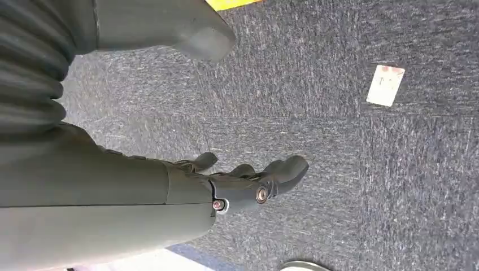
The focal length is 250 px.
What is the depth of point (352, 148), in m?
0.664
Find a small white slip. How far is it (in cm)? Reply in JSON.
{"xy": [385, 86], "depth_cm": 56.6}
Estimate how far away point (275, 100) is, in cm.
73.4
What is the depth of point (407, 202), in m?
0.640
